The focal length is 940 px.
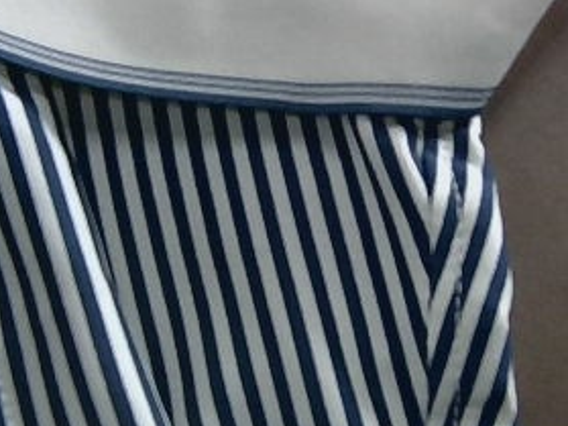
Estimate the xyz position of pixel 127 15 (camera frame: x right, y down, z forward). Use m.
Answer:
(-0.034, -0.042, 0.203)

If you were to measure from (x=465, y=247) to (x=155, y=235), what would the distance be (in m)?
0.06

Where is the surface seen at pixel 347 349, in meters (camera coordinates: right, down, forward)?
(0.012, 0.027, 0.184)

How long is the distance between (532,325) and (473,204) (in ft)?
0.09

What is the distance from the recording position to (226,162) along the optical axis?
0.20 metres

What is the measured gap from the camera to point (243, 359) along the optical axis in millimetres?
186

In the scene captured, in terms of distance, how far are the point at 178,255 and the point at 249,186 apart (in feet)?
0.07

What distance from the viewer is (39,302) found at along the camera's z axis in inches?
7.57

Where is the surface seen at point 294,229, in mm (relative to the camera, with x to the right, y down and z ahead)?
(2, 3, 190)

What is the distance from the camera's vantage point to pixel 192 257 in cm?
19.4

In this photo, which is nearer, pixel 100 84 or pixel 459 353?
pixel 459 353

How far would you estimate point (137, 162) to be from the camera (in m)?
0.20

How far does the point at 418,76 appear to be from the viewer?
0.19 meters

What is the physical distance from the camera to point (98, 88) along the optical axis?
8.00 inches

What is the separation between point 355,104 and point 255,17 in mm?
29

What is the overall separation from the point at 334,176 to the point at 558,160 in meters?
0.05

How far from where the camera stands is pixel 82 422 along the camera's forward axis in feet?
0.61

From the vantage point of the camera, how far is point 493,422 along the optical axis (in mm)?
178
